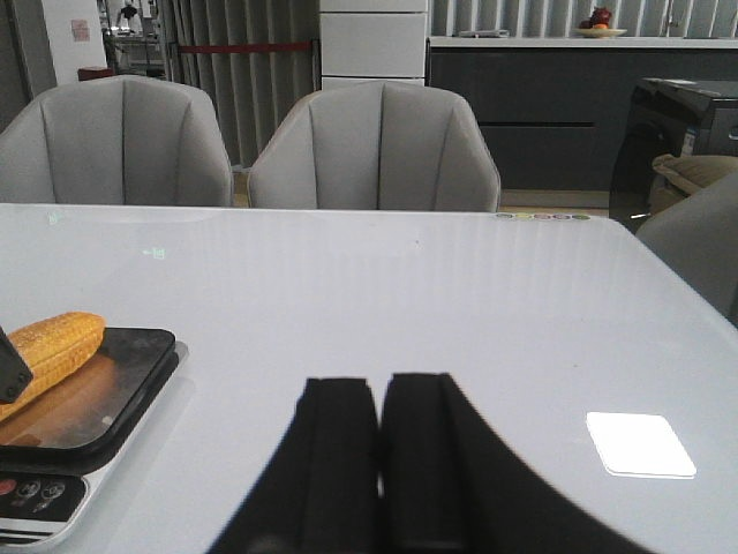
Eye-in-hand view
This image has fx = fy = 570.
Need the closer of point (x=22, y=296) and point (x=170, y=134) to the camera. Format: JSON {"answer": "point (x=22, y=296)"}
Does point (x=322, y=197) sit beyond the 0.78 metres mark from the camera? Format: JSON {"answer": true}
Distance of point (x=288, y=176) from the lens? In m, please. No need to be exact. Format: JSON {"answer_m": 1.11}
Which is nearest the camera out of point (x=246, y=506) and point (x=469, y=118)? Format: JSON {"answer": "point (x=246, y=506)"}
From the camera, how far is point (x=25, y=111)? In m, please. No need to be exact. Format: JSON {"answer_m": 1.13}
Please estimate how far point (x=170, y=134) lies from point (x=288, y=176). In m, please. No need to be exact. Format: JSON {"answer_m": 0.26}
